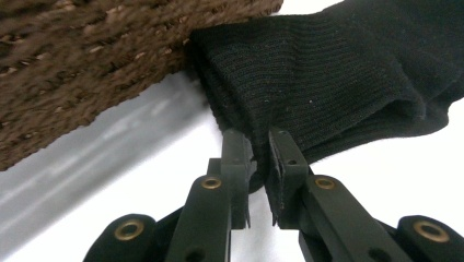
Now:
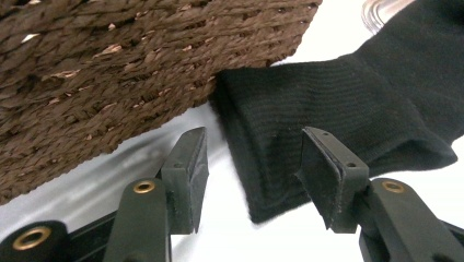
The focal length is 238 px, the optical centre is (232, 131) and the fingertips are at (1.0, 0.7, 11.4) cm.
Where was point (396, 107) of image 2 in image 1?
[384, 64]
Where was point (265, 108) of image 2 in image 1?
[251, 69]
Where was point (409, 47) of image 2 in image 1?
[400, 4]
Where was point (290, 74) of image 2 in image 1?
[274, 29]
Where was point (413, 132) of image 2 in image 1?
[400, 92]
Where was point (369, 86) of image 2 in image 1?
[352, 45]
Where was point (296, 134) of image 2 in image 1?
[285, 98]
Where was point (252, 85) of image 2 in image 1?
[232, 44]
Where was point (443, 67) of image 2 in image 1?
[436, 25]
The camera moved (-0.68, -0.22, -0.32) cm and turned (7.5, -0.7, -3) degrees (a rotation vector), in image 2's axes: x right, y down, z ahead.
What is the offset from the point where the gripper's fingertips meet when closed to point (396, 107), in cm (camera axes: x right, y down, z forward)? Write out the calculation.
Same point in image 1: (384, 64)
Lens distortion: small
With the camera's turn undone = (384, 64) rotated by (-7.5, 0.7, 3) degrees = (387, 104)
Parallax in x = 387 − 396 = -9 px, too small to triangulate
Depth ≈ 13.1 cm
Right of the camera = (x − centre x) × depth ÷ focal length = (396 − 232) × 13.1 ÷ 238 = 9.0 cm
Down from the camera = (y − centre y) × depth ÷ focal length = (107 − 131) × 13.1 ÷ 238 = -1.3 cm
From the fingertips = (right, down, depth) − fingertips = (9.0, -1.3, 13.1) − (1.0, 0.7, 11.4) = (8.0, -2.0, 1.7) cm
Is that point where the fingertips would close? no
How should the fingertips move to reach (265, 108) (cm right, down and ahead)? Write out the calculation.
Same point in image 1: (251, 69)
Lens distortion: small
With the camera's turn undone = (251, 69) rotated by (-7.5, 0.7, 3) degrees = (256, 102)
Parallax in x = 256 − 265 = -9 px, too small to triangulate
Depth ≈ 10.3 cm
Right of the camera = (x − centre x) × depth ÷ focal length = (265 − 232) × 10.3 ÷ 238 = 1.4 cm
Down from the camera = (y − centre y) × depth ÷ focal length = (108 − 131) × 10.3 ÷ 238 = -1.0 cm
From the fingertips = (right, down, depth) − fingertips = (1.4, -1.0, 10.3) − (1.0, 0.7, 11.4) = (0.4, -1.7, -1.1) cm
Is that point where the fingertips would close? no
